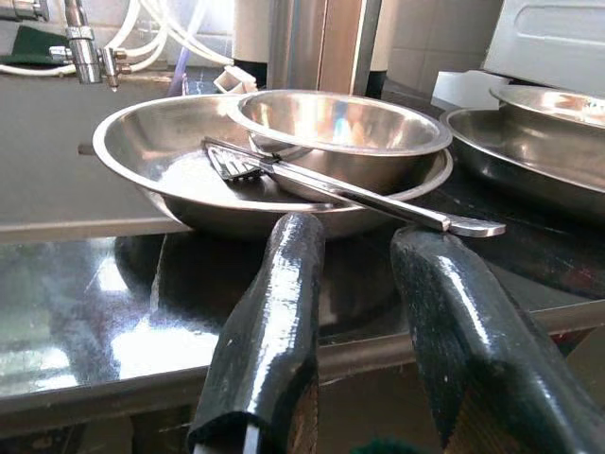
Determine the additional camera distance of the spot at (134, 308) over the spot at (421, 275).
~54 millimetres
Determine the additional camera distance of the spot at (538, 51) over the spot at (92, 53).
~81 millimetres
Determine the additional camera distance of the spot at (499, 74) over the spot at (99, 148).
~341 millimetres
